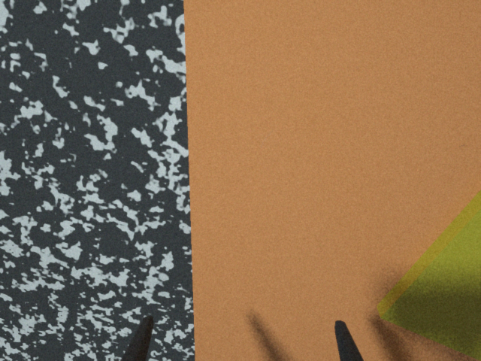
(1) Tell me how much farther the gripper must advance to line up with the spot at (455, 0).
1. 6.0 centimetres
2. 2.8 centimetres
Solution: 1
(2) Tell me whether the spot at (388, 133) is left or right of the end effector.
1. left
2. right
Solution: 2
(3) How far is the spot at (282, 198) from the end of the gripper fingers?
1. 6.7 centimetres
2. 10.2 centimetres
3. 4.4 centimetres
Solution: 1
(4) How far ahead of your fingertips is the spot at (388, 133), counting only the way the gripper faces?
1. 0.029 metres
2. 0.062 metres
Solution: 2
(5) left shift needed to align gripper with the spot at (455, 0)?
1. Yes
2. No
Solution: 2
